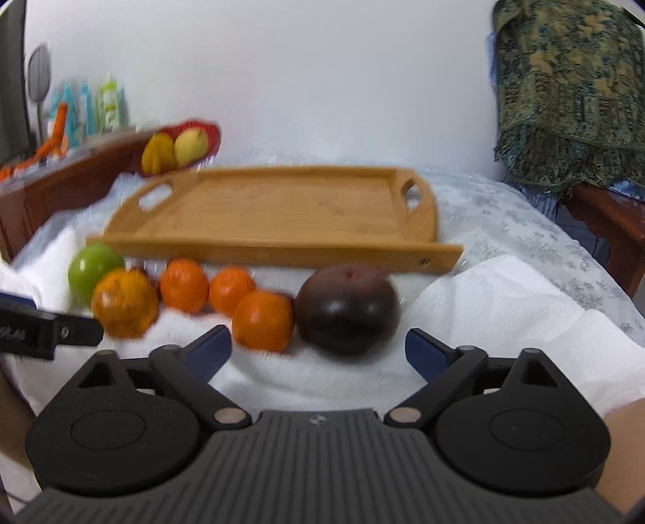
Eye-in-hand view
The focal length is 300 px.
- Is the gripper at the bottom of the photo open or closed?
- The gripper is open.
- How far is pixel (422, 127) from where the picture was taken? Round it.
- From where the picture was taken, pixel (422, 127) is about 27 inches away.
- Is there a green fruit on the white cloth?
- Yes, there is.
- Depth check: which is nearer the camera, pixel (562, 296) or pixel (294, 200)?
- For pixel (562, 296) versus pixel (294, 200), closer to the camera is pixel (562, 296).
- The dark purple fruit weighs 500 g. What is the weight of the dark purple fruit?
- The dark purple fruit weighs 500 g.
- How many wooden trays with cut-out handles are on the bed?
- One tray.
- Could you estimate how much farther pixel (366, 89) is from the camera than the dark purple fruit seen at (347, 308)? Round it.
- The range offset of pixel (366, 89) beyond the dark purple fruit seen at (347, 308) is 20 inches.
